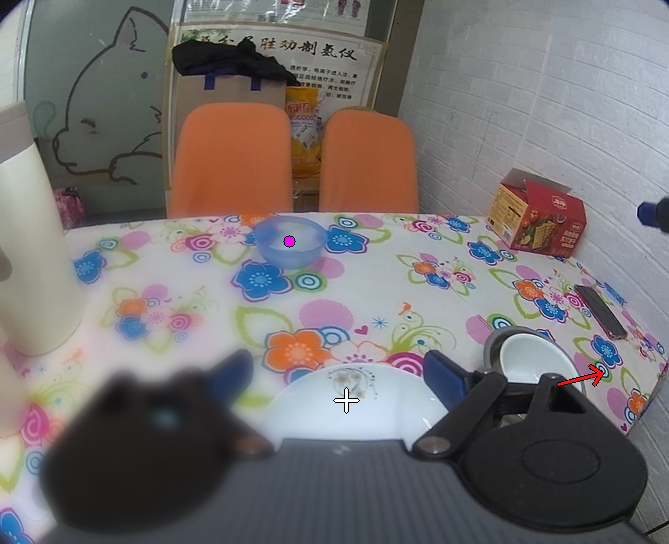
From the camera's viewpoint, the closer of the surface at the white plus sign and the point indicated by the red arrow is the surface at the white plus sign.
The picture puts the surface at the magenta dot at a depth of 458 millimetres.
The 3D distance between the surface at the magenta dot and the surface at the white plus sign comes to 276 millimetres.
